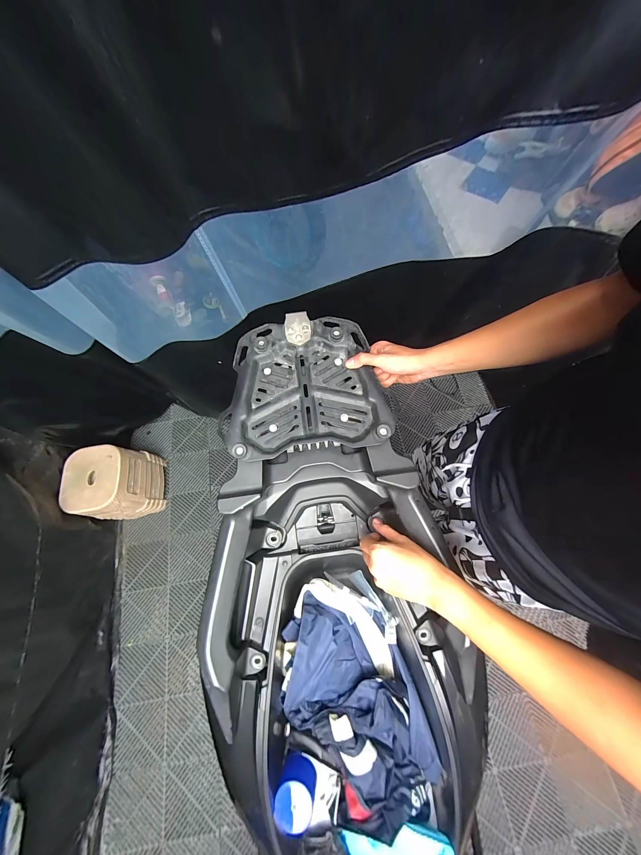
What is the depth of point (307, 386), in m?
0.452
